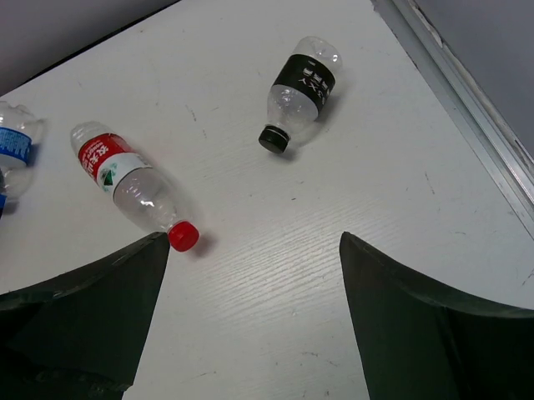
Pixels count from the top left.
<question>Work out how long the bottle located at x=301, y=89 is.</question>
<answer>13.6 centimetres</answer>
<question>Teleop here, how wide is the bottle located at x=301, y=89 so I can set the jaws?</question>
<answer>5.8 centimetres</answer>
